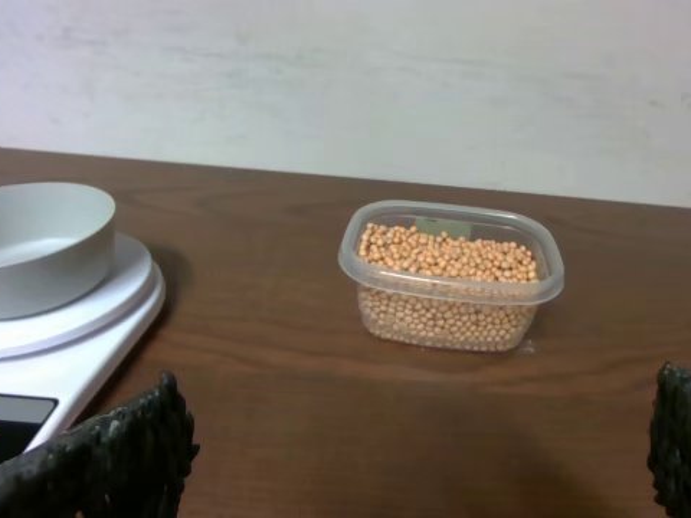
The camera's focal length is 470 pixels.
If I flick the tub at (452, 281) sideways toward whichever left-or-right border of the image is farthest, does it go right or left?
Left
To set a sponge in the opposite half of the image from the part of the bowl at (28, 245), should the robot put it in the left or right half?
Right
